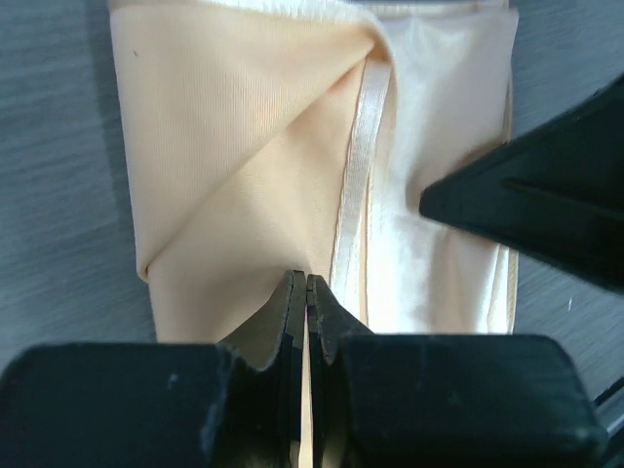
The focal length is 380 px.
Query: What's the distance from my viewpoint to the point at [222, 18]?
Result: 12.1 centimetres
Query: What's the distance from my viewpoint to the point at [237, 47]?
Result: 12.2 centimetres
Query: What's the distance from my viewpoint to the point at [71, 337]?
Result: 12.7 centimetres
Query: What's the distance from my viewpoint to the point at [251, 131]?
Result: 12.6 centimetres
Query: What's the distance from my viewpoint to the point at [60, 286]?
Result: 12.2 centimetres
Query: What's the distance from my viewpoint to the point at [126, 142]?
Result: 12.0 centimetres
